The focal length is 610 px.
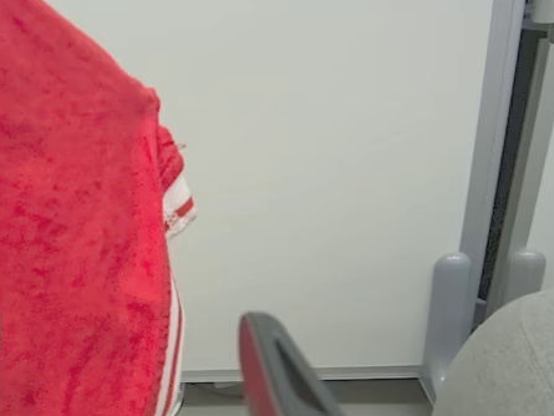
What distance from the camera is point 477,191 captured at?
0.747 meters

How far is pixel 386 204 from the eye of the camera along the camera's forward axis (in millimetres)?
741

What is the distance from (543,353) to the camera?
437mm

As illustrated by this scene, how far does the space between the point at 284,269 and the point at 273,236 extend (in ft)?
0.157

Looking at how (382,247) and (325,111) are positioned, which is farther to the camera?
(382,247)

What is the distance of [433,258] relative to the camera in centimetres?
77.4

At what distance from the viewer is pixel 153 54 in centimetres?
65.2

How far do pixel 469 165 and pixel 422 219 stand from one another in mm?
75

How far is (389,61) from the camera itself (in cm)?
68.1

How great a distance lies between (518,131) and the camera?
730mm

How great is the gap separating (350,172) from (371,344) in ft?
0.779

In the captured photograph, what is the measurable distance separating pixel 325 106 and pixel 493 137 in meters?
0.180

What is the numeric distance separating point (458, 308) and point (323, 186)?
0.770 feet

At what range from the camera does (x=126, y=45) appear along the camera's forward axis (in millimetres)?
643

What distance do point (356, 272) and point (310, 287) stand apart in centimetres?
5.6

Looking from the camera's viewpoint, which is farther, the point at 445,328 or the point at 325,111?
the point at 445,328

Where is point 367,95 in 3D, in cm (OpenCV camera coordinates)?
(8.8, -11.4, 69.1)

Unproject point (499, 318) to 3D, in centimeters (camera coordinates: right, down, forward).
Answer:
(16.7, 8.7, 51.0)

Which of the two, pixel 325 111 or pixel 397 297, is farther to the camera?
pixel 397 297

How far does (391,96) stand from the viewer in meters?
0.695

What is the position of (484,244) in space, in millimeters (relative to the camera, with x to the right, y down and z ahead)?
(233, 46, 776)
